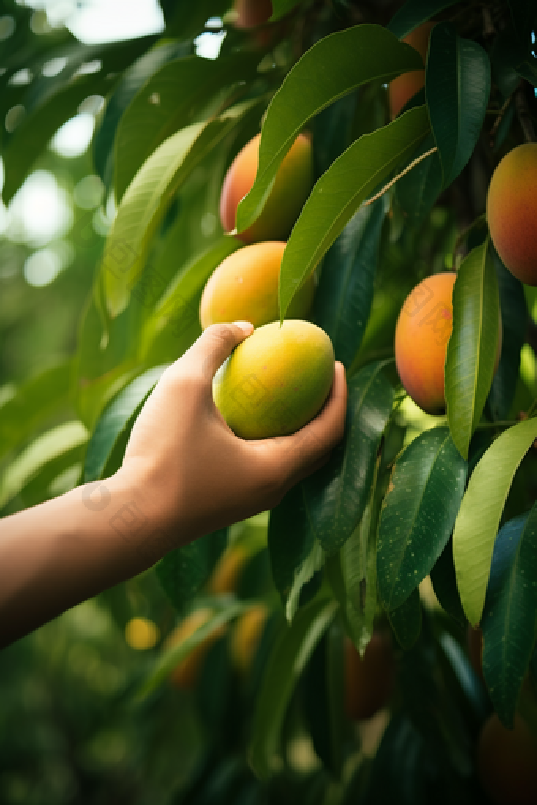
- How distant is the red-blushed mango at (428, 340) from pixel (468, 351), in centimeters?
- 5 cm
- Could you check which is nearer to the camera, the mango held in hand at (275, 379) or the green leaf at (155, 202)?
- the mango held in hand
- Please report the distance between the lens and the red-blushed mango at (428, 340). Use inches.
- 23 in
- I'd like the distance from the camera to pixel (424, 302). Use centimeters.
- 59 cm
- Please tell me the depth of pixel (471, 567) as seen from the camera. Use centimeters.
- 49 cm
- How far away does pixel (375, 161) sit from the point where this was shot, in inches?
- 21 in
